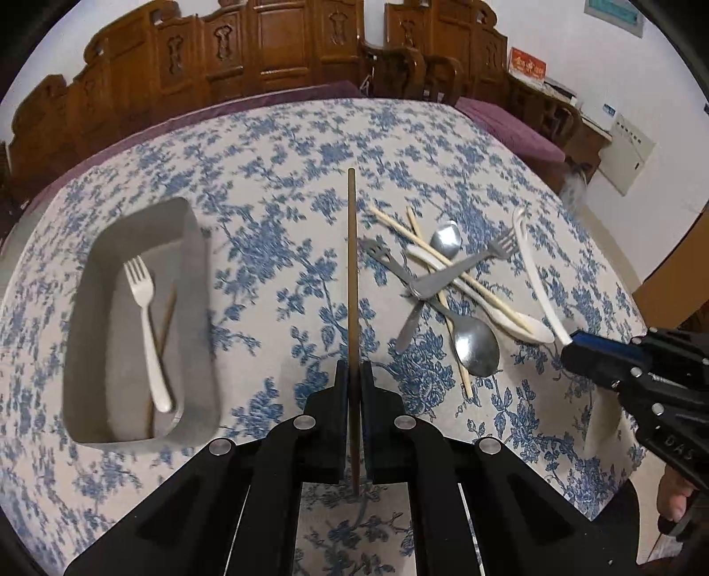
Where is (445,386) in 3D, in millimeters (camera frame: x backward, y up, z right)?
(-185, -62, 67)

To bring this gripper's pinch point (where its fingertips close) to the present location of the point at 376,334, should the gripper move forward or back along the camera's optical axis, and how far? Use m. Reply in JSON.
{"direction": "forward", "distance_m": 0.073}

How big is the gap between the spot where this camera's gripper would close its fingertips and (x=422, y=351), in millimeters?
85

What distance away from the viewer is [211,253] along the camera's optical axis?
23.6cm

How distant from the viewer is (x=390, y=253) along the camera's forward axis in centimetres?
24.4

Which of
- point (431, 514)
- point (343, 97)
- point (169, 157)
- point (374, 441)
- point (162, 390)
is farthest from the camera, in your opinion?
point (343, 97)

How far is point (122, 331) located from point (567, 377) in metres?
0.413

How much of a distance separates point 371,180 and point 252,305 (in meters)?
0.207

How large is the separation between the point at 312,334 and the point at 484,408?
14.2 cm

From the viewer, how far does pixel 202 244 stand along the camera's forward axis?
0.222m

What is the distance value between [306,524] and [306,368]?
0.111m

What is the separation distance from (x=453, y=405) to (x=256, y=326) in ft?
0.521

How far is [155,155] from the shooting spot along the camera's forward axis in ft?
1.171

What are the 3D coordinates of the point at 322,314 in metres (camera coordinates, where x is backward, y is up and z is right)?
(-0.209, -0.010, -0.025)

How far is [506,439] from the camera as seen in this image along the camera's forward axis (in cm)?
16.2

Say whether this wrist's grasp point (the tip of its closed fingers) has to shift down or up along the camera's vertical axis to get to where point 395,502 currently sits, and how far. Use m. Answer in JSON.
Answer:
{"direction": "down", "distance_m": 0.095}

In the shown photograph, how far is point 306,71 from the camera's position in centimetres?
82.6

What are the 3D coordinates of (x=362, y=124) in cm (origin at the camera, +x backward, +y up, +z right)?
(-40.8, 31.2, 1.4)

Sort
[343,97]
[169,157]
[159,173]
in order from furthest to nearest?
1. [343,97]
2. [169,157]
3. [159,173]

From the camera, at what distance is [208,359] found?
0.174 meters

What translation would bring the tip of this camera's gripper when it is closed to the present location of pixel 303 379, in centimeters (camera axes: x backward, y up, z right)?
(-5.1, -1.9, -3.5)

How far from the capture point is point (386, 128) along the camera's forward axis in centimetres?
40.6

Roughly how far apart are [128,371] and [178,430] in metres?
0.107

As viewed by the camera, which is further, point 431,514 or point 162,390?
point 162,390

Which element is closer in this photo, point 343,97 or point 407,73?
point 407,73

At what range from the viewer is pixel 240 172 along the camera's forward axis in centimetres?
31.1

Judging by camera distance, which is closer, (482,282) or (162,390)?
(162,390)
